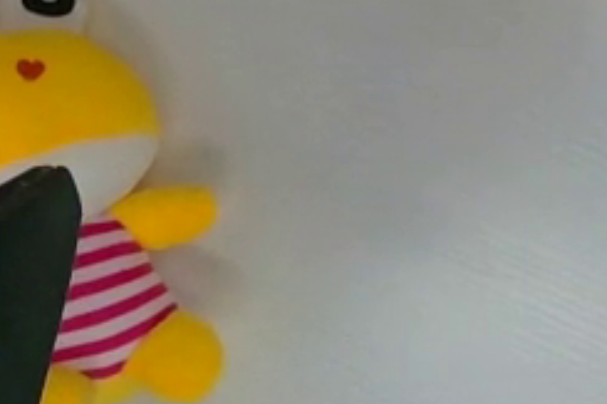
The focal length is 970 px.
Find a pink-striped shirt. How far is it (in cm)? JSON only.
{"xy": [117, 301], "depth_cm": 40.2}
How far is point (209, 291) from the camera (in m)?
0.46
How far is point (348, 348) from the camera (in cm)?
45.5
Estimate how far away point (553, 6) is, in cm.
46.9
